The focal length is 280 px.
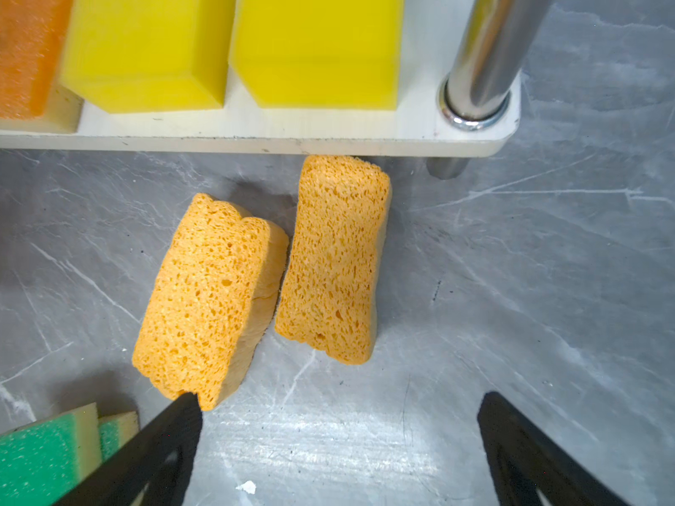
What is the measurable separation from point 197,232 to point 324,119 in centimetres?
10.4

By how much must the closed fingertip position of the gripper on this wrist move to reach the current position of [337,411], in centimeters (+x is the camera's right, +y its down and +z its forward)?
(-0.1, 4.8, 9.0)

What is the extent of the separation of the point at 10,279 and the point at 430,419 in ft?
1.123

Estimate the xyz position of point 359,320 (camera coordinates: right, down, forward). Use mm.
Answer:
(12, 35, 159)

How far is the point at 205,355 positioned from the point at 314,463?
0.095 metres

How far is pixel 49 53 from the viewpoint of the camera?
147 millimetres

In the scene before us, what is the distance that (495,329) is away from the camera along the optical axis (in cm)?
17.4

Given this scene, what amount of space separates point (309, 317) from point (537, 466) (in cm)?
11.8

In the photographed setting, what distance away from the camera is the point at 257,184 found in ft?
0.698

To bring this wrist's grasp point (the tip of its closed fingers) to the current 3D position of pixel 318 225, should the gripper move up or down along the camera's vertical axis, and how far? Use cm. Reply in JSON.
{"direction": "up", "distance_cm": 6.3}

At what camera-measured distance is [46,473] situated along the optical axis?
171 mm

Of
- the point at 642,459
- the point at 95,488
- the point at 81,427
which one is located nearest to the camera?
the point at 95,488

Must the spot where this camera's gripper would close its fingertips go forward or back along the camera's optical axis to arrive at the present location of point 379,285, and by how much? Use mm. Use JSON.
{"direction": "forward", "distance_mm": 94}

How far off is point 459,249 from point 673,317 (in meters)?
0.121

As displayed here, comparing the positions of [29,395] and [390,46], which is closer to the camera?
[390,46]

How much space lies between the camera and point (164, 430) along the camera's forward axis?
3.11 inches

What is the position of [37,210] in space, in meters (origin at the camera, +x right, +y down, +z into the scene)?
(-0.254, -0.034, 0.245)

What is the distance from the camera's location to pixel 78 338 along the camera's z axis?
0.737ft

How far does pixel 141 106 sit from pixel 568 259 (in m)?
0.257

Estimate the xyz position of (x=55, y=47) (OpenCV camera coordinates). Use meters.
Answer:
(-0.146, -0.100, 0.147)

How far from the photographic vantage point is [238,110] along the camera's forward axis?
0.147m

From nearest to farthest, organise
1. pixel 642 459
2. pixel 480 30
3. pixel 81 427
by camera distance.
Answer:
1. pixel 480 30
2. pixel 642 459
3. pixel 81 427

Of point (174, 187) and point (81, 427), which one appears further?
point (174, 187)

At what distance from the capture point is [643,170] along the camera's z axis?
16.8 cm

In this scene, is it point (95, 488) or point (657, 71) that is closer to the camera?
point (95, 488)

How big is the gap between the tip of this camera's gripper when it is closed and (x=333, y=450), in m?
0.112

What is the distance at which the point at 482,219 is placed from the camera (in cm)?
18.2
